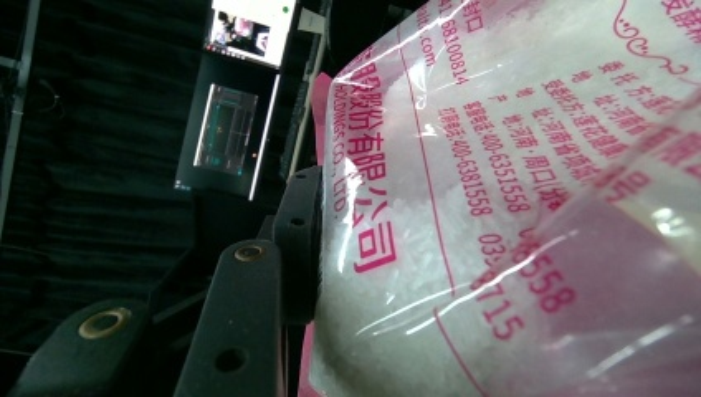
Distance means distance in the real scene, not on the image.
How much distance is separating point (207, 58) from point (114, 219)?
3.015 feet

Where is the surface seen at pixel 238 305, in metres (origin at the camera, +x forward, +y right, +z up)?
(0.063, -0.019, -0.019)

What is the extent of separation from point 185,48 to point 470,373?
6.196 feet

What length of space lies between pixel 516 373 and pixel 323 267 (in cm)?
4.5

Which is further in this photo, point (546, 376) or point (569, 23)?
point (569, 23)

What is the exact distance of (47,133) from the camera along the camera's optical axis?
5.413ft

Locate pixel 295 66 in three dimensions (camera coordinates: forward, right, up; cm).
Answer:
(150.7, -22.4, 55.1)

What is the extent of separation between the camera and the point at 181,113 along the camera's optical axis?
5.498ft

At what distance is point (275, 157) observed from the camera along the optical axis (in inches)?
61.44

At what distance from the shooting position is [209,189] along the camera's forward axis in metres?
1.529

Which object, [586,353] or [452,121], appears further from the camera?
[452,121]

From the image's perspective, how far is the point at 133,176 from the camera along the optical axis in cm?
170.5

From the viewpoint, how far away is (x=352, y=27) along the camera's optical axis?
3.209ft

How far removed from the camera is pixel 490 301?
0.070 metres

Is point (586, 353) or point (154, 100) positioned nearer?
point (586, 353)

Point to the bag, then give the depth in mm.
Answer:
(495, 205), 84 mm

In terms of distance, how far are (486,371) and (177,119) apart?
73.16 inches

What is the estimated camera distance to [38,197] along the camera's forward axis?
1.694 meters
